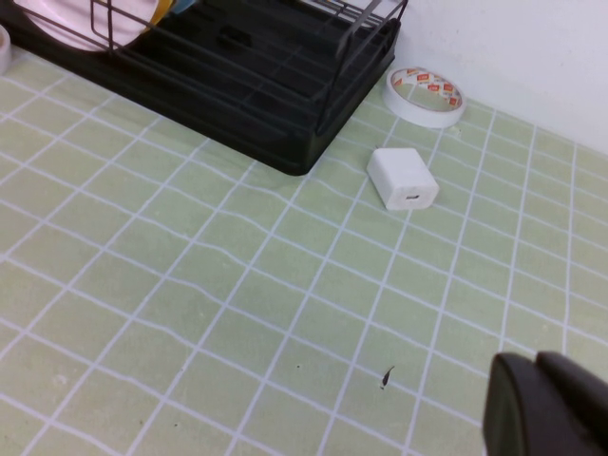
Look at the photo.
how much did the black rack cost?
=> i can't tell the price of the rack from a photo.
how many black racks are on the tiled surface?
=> just one
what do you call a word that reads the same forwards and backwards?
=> a palindrome
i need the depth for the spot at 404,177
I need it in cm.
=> 50.2cm
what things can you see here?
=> a black rack with dishes, a small white block, a round white ring-shaped item and part of a dark gripper, on green tiles
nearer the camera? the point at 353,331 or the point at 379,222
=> the point at 353,331
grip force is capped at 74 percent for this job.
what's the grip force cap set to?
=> 74 percent
